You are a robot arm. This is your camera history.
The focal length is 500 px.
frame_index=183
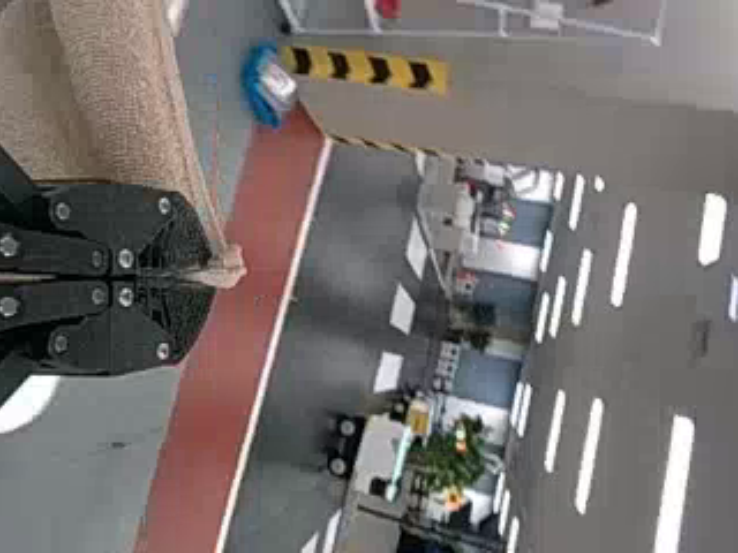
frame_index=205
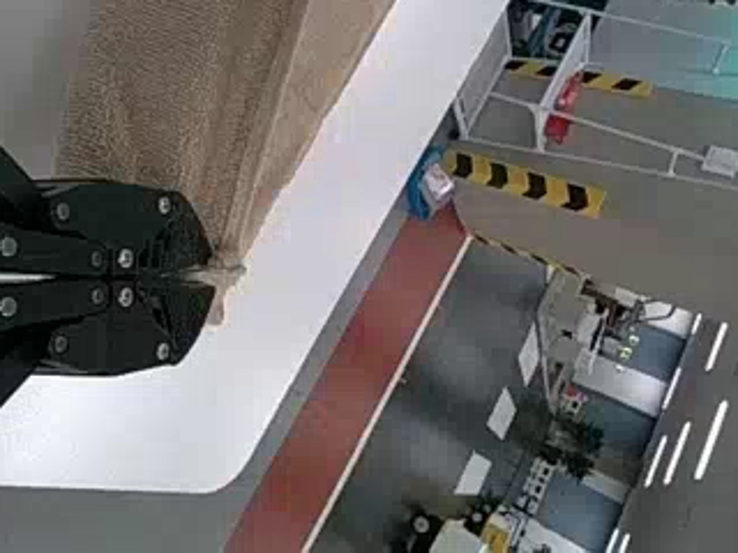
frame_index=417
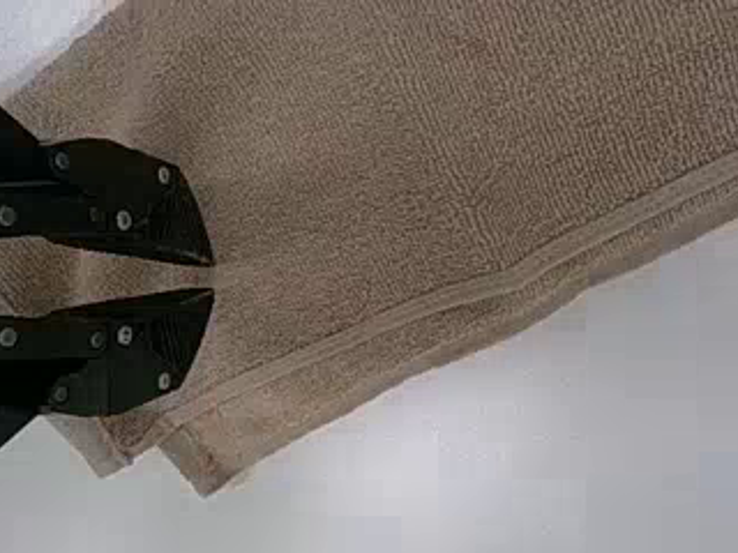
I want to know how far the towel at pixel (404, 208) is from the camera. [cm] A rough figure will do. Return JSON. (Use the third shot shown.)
{"estimate_cm": 19}
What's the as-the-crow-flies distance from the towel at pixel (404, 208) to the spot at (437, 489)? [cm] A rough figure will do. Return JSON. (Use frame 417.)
{"estimate_cm": 15}
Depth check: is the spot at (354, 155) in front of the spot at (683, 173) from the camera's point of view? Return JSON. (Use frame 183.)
{"estimate": false}
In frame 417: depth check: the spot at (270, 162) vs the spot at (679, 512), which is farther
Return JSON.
{"estimate": "spot at (679, 512)"}
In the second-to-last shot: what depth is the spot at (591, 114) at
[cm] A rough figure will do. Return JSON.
{"estimate_cm": 230}
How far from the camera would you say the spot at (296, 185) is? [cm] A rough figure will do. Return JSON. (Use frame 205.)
{"estimate_cm": 45}
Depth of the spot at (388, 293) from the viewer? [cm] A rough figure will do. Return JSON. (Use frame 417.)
{"estimate_cm": 19}
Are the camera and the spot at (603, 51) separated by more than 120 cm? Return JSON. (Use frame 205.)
{"estimate": true}
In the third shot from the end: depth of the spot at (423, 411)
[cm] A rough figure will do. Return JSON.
{"estimate_cm": 835}
